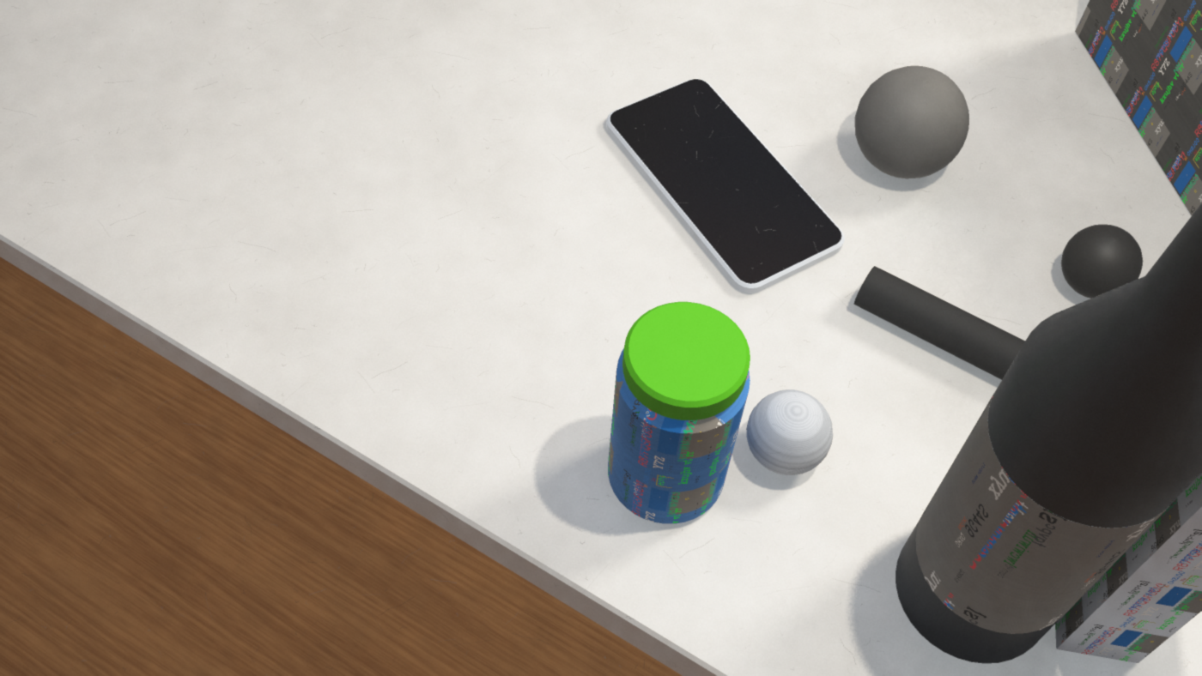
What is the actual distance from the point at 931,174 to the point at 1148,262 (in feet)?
0.445

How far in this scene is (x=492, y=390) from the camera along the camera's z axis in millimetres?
643

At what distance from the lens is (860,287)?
66.5cm

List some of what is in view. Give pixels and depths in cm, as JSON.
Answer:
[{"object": "jar", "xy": [676, 411], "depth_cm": 51.1}]

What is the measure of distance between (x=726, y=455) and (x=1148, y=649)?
21.5cm

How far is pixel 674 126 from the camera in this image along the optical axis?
74.6 cm

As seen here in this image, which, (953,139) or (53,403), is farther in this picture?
(53,403)

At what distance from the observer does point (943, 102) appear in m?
0.689

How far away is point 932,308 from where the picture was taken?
2.143ft

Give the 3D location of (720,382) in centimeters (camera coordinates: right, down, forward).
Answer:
(5.1, 1.9, 51.3)

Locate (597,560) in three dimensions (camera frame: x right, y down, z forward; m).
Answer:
(-0.002, 0.110, 0.591)

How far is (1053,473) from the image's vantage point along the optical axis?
43.2 cm

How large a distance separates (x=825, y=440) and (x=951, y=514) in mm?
98

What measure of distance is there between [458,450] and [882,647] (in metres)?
0.231

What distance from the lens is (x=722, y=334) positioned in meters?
0.527

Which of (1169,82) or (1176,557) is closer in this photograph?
(1176,557)

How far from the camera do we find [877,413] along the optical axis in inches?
25.37

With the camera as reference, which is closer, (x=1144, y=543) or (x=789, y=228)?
(x=1144, y=543)
